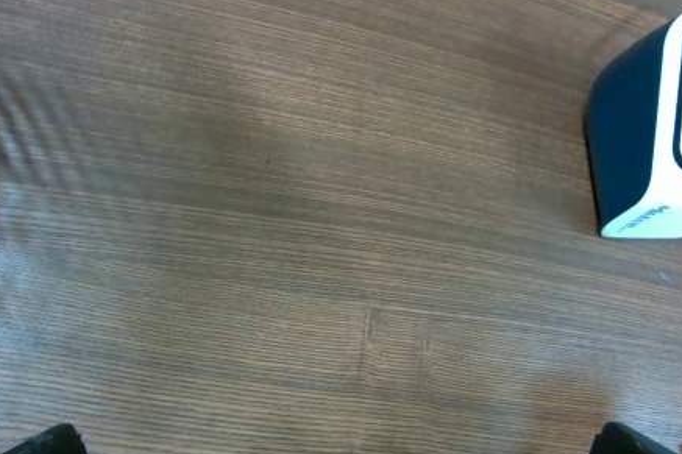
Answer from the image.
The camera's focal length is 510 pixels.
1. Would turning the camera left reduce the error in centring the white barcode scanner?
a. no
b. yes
a.
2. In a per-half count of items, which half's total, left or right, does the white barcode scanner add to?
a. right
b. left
a.
